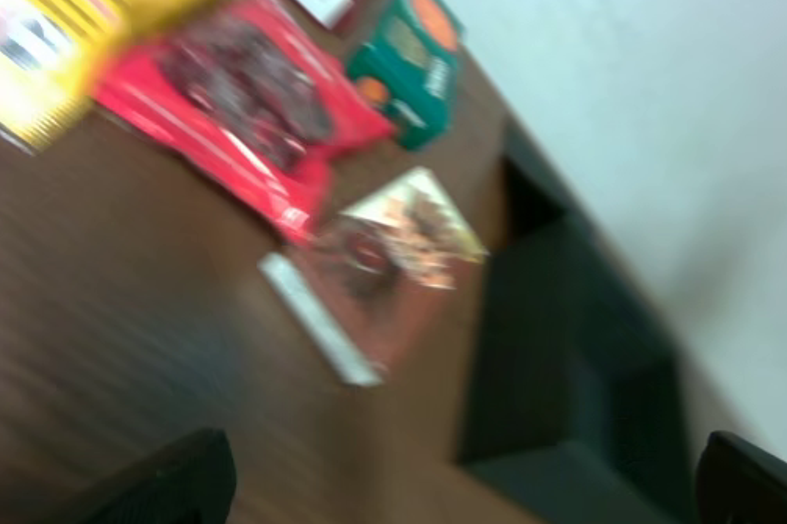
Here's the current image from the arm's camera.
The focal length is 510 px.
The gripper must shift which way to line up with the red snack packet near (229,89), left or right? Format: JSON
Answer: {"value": "left"}
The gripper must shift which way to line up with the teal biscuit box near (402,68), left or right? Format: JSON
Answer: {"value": "left"}
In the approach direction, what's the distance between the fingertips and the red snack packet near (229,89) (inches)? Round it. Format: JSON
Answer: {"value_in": 7}
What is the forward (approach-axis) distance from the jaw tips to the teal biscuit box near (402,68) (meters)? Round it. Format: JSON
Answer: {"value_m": 0.30}
